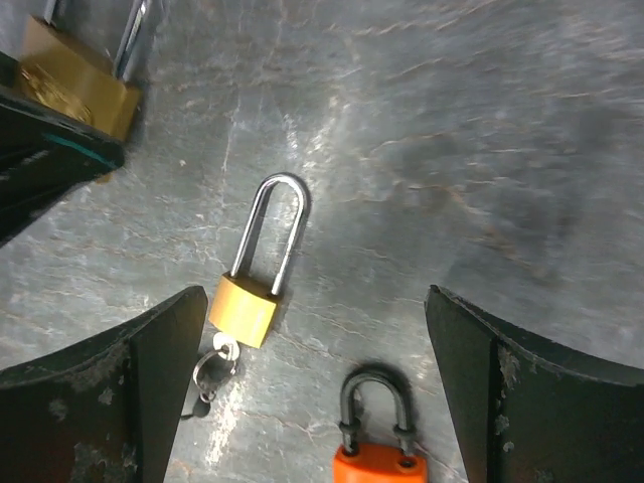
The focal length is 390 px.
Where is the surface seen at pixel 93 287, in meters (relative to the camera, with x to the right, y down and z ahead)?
(-0.132, 0.026, 0.226)

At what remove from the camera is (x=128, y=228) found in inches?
8.13

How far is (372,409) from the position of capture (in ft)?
0.606

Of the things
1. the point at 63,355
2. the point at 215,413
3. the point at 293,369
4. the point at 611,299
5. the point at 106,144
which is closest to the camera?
the point at 63,355

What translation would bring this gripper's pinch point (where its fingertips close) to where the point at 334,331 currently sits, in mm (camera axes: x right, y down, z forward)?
(8, 20, 32)

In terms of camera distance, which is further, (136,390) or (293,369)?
(293,369)

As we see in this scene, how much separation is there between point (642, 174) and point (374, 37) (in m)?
0.103

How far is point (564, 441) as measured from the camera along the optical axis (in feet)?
0.221

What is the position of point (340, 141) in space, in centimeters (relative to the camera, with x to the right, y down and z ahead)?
(0.8, -4.1, 15.9)

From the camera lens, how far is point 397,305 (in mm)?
168

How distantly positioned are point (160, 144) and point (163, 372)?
11.8 cm

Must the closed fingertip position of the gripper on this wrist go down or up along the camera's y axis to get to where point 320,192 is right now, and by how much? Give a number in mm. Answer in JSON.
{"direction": "up", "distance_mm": 42}

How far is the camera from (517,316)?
153 mm

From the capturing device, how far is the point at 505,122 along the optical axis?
138 mm

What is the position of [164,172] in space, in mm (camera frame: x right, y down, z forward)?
(-76, -34, 190)

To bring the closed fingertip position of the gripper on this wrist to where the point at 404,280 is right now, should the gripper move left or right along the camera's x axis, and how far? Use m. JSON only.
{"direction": "right", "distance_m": 0.037}

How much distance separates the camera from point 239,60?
0.164 metres

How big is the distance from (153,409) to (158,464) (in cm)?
1.7

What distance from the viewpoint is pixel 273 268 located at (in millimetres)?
184

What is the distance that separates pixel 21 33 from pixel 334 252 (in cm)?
19.4

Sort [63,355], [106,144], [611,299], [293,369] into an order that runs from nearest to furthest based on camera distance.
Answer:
[63,355], [611,299], [106,144], [293,369]

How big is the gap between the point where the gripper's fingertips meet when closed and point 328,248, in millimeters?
30

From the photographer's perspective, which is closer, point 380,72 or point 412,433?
point 380,72

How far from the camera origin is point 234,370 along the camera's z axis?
0.667ft

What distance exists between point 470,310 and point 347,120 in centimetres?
8.6

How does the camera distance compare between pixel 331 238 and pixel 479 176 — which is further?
pixel 331 238

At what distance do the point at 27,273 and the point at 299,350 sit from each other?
18.3 cm
